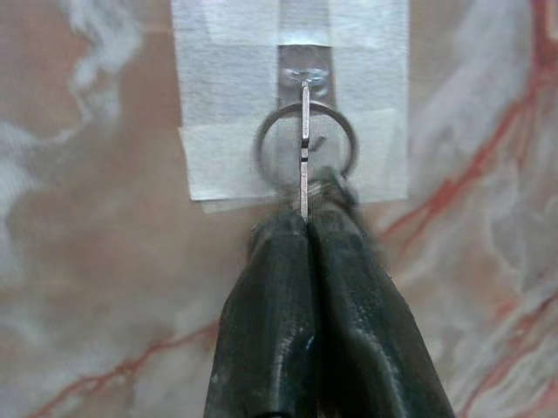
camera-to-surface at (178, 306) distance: 16.0 centimeters
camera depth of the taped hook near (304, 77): 13.9 centimeters
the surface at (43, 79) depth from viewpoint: 11.4 centimeters
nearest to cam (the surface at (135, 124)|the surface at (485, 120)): the surface at (135, 124)
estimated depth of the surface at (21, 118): 11.5 centimeters
